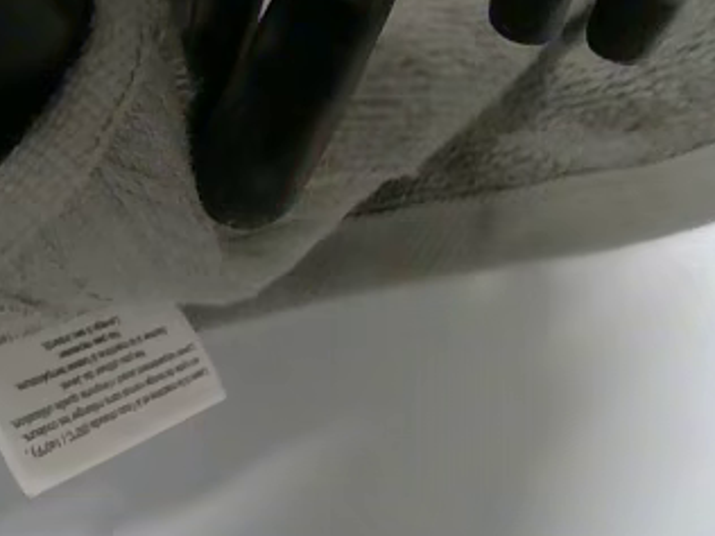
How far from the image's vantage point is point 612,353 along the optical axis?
0.269 metres

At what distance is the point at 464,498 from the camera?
9.72 inches

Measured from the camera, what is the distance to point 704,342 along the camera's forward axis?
273 mm

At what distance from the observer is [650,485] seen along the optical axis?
254 mm

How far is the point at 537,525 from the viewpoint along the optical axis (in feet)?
0.807

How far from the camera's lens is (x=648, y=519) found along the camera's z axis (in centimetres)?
25.0

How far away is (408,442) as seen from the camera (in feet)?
0.825
